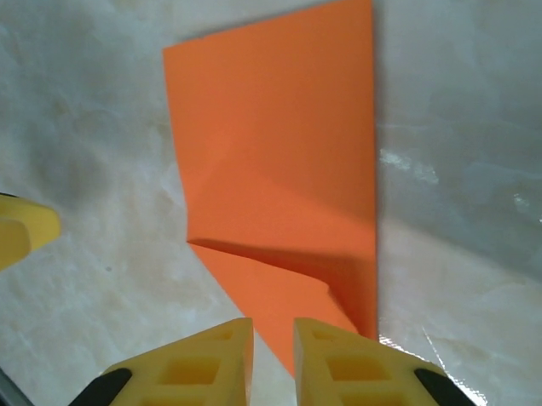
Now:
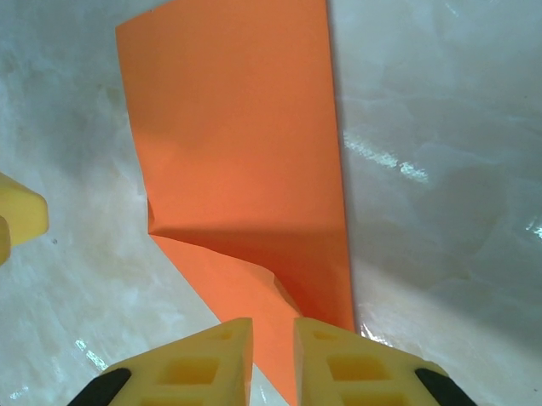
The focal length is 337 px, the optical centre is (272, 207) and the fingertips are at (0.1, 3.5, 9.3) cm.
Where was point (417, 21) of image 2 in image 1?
[459, 54]
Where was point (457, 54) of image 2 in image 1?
[499, 82]
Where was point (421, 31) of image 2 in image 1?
[463, 63]
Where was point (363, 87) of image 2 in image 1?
[411, 115]
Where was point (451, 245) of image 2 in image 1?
[504, 254]
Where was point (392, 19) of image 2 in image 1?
[435, 53]
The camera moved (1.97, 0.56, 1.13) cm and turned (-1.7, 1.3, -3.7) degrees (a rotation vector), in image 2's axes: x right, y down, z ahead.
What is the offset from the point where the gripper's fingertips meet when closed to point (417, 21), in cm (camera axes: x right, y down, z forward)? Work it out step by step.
In image 1: (459, 54)
Lens distortion: small
Without the rotation = (459, 54) rotated by (1.7, -1.3, 3.7) degrees = (461, 56)
Disparity in x = 461 - 417 = 44 px
Pixels from centre = 461 - 272 = 189 px
Depth = (focal length * move right - pixels from centre * move ahead) / disparity = (337 * 1.97 - 189 * 1.13) / 44 = (663.89 - 213.57) / 44 = 450.32 / 44 = 10.2 cm
Right of the camera = (x - centre x) * depth / focal length = (417 - 272) * 10.2 / 337 = 4.4 cm
Down from the camera = (y - centre y) * depth / focal length = (21 - 207) * 10.2 / 337 = -5.6 cm
From the fingertips = (right, down, depth) - fingertips = (4.4, -5.6, 10.2) - (0.1, 3.5, 9.3) = (4.3, -9.1, 0.9) cm
Would closing now pinch that exact spot? no
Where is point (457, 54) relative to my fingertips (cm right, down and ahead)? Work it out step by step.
In image 1: (499, 82)
Lens distortion: small
Without the rotation = (499, 82) rotated by (1.7, -1.3, 3.7) degrees = (498, 87)
Disparity in x = 498 - 457 = 41 px
Pixels from centre = 498 - 272 = 226 px
Depth = (focal length * move right - pixels from centre * move ahead) / disparity = (337 * 1.97 - 226 * 1.13) / 41 = (663.89 - 255.38) / 41 = 408.51 / 41 = 10.0 cm
Right of the camera = (x - centre x) * depth / focal length = (457 - 272) * 10.0 / 337 = 5.5 cm
Down from the camera = (y - centre y) * depth / focal length = (54 - 207) * 10.0 / 337 = -4.5 cm
From the fingertips = (right, down, depth) - fingertips = (5.5, -4.5, 10.0) - (0.1, 3.5, 9.3) = (5.4, -8.0, 0.7) cm
Would closing now pinch that exact spot? no
